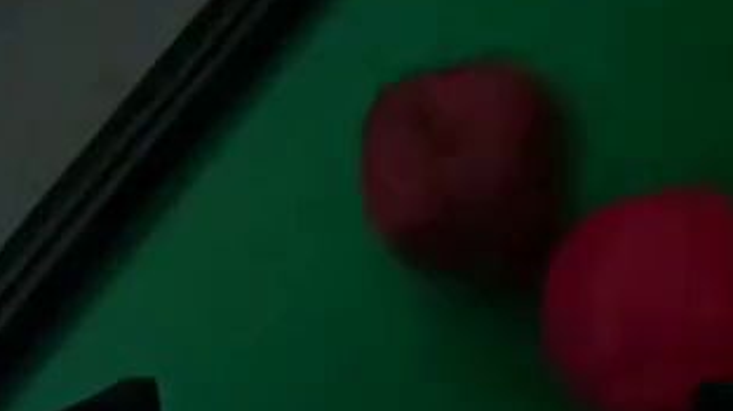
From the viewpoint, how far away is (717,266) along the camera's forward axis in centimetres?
18.6

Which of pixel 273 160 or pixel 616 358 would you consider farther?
pixel 273 160

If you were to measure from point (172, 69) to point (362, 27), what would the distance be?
0.289 ft

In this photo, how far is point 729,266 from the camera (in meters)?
0.19

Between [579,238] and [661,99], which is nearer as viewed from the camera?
[579,238]

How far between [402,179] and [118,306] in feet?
0.51

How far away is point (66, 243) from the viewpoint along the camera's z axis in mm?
321

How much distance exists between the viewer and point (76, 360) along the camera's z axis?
0.30 metres

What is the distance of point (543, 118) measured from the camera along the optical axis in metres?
0.21

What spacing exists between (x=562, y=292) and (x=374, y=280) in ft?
0.32

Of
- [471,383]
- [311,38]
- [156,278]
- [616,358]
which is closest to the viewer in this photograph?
[616,358]

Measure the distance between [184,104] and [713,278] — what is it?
23.5 centimetres

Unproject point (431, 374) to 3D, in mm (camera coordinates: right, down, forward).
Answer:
(22, 58, 257)

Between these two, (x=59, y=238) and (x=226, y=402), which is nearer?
(x=226, y=402)

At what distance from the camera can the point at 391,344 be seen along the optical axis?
10.56 inches

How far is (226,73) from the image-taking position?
35.0cm

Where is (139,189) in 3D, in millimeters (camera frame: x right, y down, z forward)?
(-99, -7, 335)

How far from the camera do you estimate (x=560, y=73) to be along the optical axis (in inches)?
12.03

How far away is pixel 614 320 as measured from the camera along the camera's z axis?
0.19m

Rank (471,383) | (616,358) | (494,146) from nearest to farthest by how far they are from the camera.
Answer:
(616,358) → (494,146) → (471,383)

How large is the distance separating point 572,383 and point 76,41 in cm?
186.7

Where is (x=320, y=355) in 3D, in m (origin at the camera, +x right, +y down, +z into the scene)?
(-0.017, 0.055, 0.274)

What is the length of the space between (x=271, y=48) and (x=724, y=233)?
0.23 m
